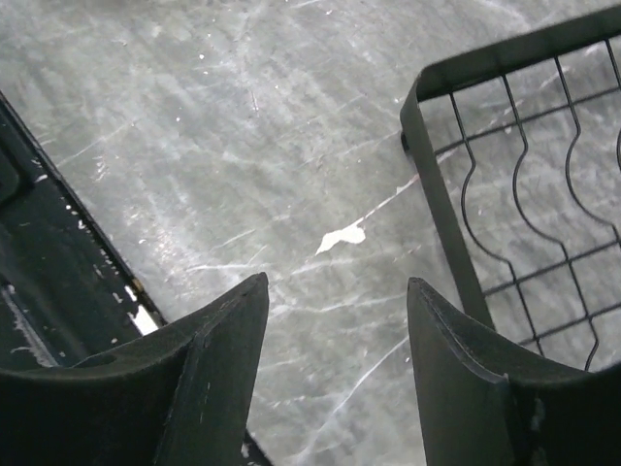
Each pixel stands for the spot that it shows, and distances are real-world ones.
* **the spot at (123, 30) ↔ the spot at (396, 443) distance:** 0.323m
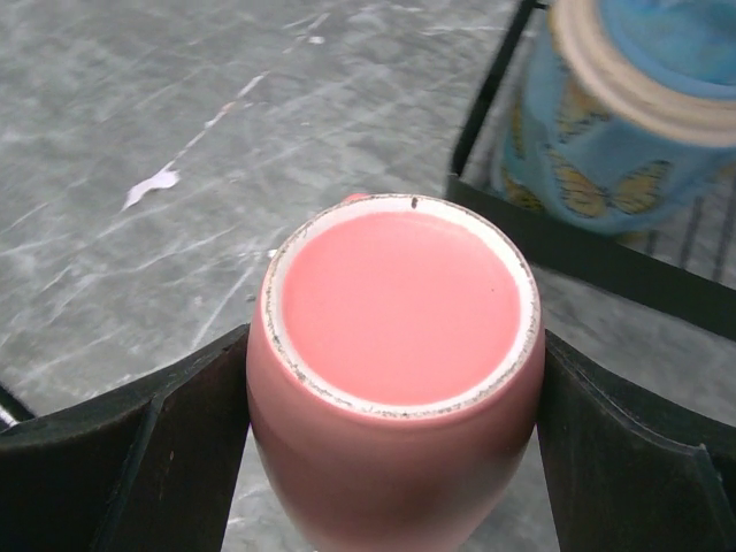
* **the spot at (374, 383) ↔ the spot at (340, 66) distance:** 0.259m
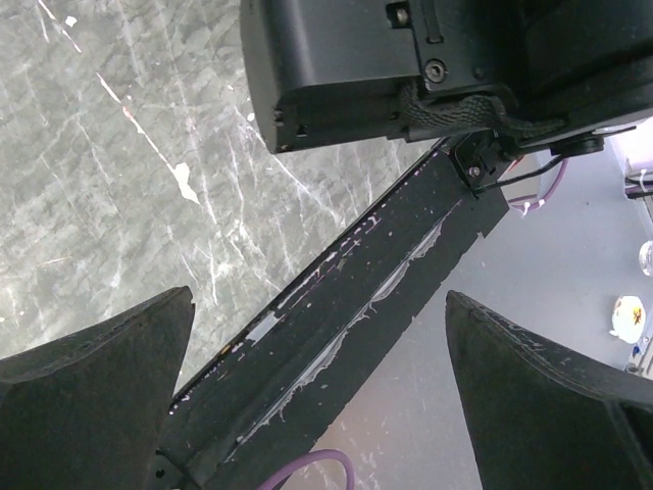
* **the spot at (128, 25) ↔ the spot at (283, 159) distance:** 0.155m
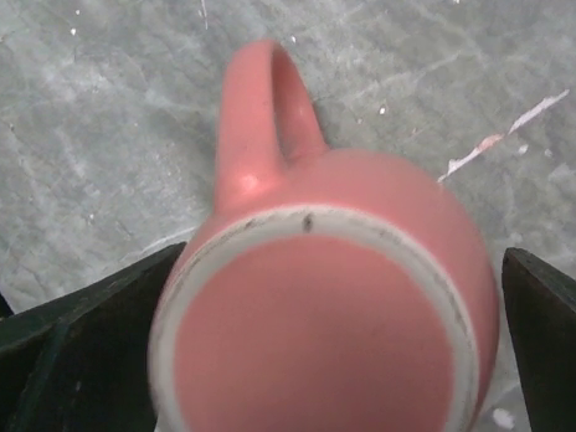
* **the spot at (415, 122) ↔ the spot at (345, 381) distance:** 0.122m
